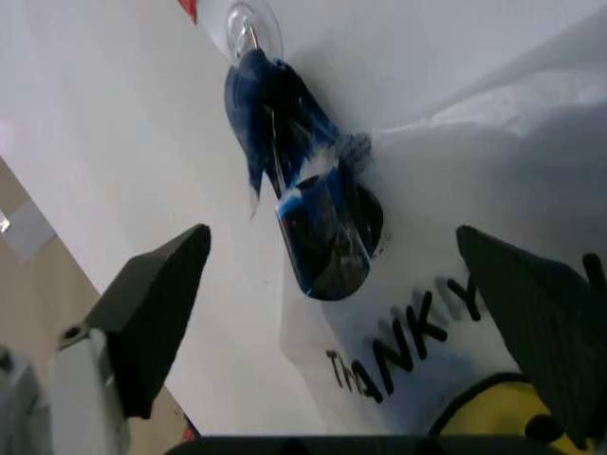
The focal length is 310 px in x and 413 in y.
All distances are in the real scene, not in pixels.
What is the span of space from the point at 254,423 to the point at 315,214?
0.399m

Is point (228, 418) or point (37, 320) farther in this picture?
point (37, 320)

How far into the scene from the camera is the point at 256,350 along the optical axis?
35.3 cm

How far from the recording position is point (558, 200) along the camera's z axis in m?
0.112

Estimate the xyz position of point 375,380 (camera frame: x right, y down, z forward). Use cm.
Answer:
(5.1, 7.6, 20.7)

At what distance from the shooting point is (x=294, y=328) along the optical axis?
0.265m

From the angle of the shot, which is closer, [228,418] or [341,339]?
[341,339]

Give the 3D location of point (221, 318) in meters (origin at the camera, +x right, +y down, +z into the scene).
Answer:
(-0.096, 0.081, 0.377)

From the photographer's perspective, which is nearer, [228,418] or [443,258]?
[443,258]

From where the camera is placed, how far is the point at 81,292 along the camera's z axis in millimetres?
1772

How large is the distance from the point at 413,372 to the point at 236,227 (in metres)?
0.163

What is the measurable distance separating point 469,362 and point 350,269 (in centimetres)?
8.2

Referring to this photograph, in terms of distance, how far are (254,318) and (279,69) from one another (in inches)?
8.53

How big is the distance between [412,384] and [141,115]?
0.922 ft

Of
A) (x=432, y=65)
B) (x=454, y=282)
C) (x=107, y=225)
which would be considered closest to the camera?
(x=432, y=65)

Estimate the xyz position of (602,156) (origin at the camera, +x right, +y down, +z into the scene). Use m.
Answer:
(0.099, -0.018, 0.099)

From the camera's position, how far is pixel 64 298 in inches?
67.90

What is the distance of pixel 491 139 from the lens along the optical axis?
122 millimetres

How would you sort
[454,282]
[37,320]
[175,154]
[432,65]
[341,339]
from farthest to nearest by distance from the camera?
[37,320] > [175,154] > [341,339] > [454,282] > [432,65]

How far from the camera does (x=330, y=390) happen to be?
25.1cm

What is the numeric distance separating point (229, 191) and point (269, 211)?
4.3 centimetres

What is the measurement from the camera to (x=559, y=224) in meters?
0.116

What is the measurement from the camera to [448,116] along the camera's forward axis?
0.132 m
